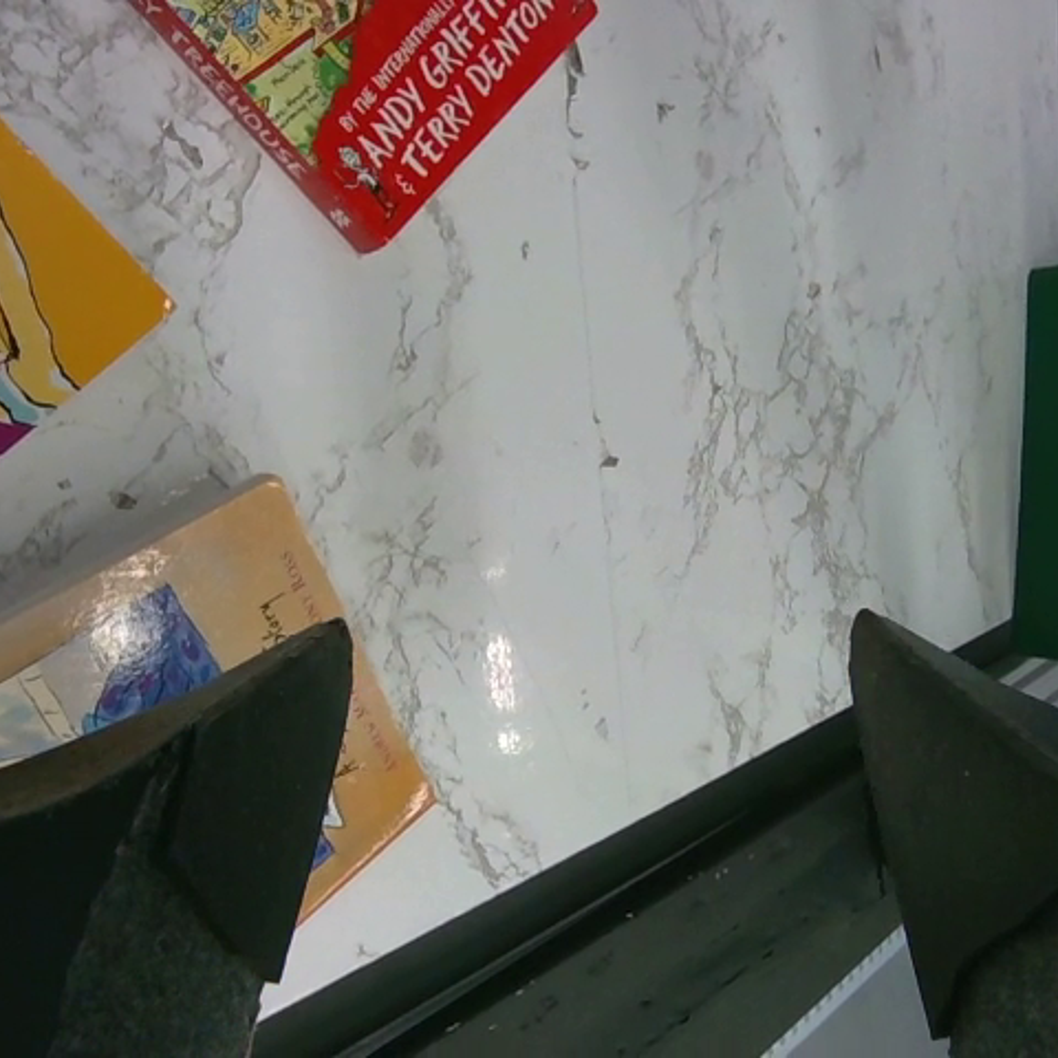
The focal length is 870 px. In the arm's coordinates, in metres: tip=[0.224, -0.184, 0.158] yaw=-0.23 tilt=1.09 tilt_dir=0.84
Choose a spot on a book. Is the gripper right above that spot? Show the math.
Book: pixel (18, 298)
Spot straight below the gripper: (292, 602)
Error right in the image ~ -0.069 m
Error up in the image ~ 0.073 m
Image right, in the arm's axes = (cos(yaw), sin(yaw)) = (cos(-0.23), sin(-0.23)) = (0.974, -0.228)
Image up, in the arm's axes = (-sin(yaw), cos(yaw)) = (0.228, 0.974)
Move = error right * image right + error up * image up = -0.069 * (0.974, -0.228) + 0.073 * (0.228, 0.974) = (-0.051, 0.087) m
New position = tip + move = (0.224, -0.184) + (-0.051, 0.087) = (0.173, -0.097) m
Distance to move = sqrt((-0.051)**2 + 0.087**2) = 0.101 m
Lined up (within 0.02 m)? 0.101 >= 0.02, so no
